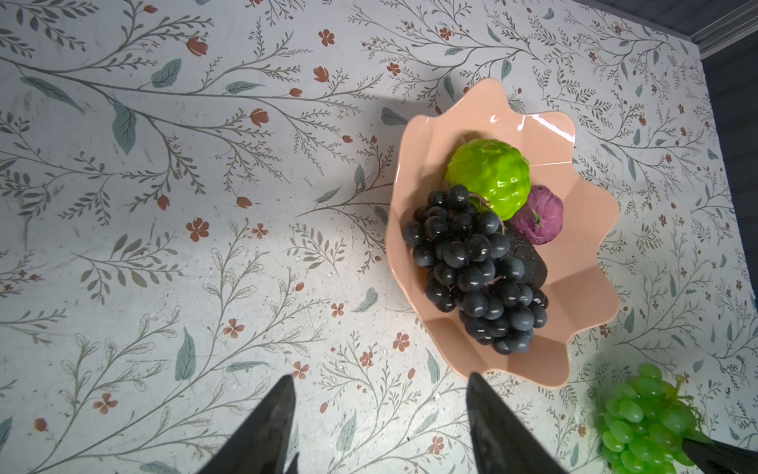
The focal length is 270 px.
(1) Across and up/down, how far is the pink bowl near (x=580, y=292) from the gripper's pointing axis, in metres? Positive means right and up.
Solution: (0.206, -0.079)
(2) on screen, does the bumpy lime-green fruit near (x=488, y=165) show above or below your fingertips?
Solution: above
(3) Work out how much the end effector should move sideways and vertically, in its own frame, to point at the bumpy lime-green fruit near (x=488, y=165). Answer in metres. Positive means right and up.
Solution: (0.093, 0.038)
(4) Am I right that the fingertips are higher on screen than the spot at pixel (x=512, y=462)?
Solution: yes
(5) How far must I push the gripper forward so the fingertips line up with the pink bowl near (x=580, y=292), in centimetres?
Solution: 15.3
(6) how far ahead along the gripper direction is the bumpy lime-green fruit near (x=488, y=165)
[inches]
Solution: 6.3
